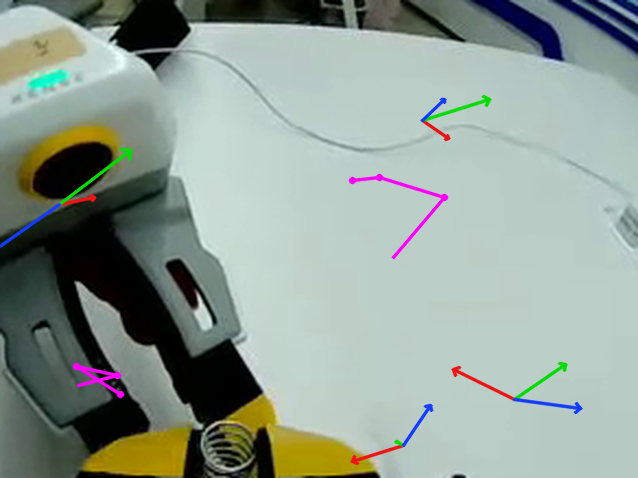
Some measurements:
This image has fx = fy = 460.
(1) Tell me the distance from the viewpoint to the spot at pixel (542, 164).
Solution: The range from the camera to the spot at pixel (542, 164) is 510 mm.
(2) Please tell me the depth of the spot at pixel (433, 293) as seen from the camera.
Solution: The distance between the lens and the spot at pixel (433, 293) is 329 mm.
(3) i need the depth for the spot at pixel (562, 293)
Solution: The spot at pixel (562, 293) appears at a camera distance of 355 mm.
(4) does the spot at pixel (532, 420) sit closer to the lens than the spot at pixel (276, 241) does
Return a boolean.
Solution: True
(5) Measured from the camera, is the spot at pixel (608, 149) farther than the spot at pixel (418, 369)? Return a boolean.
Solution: True
